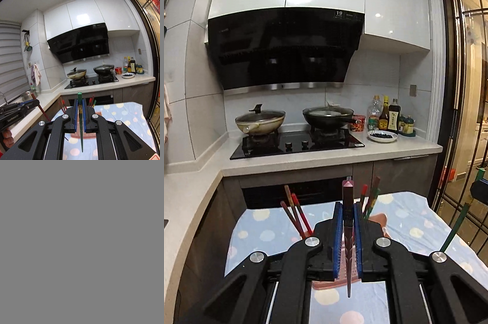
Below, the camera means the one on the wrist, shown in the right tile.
Q1. The stove at (x=297, y=145) and the wok at (x=328, y=116): distance?
A1. Estimated: 24.3 centimetres.

Q2. The spot at pixel (x=302, y=149) and the lidded pan at (x=259, y=120): distance?
A2. Estimated: 29.2 centimetres.

Q3. The spot at pixel (x=367, y=230) and the spot at pixel (x=314, y=103): distance?
A3. Estimated: 133.9 centimetres.

Q4. The spot at pixel (x=436, y=39) and the spot at pixel (x=423, y=225): distance?
A4. Estimated: 116.7 centimetres.

